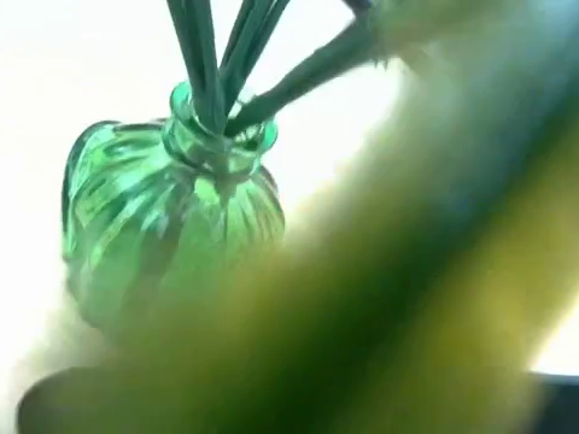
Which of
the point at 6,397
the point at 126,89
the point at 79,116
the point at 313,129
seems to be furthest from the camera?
the point at 313,129

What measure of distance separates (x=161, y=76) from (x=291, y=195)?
0.328ft

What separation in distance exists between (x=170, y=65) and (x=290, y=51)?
4.06 inches

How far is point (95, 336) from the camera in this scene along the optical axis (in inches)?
5.02

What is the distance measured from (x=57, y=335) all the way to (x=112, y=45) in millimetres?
163

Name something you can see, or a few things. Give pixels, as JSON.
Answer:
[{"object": "green vase", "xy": [215, 133]}]

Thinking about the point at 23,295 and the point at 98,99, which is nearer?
the point at 23,295

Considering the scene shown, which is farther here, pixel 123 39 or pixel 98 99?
pixel 123 39

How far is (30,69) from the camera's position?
7.14 inches

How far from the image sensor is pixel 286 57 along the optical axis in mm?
288

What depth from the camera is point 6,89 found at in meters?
0.169

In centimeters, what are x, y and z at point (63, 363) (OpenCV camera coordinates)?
(-7.0, 4.5, 12.0)

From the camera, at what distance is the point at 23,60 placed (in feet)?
0.599

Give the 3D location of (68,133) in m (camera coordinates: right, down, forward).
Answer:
(-0.096, -0.036, 0.170)

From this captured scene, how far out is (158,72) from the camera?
0.219m

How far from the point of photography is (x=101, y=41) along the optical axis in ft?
0.703

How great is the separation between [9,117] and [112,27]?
0.094 meters

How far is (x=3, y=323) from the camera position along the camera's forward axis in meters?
0.120
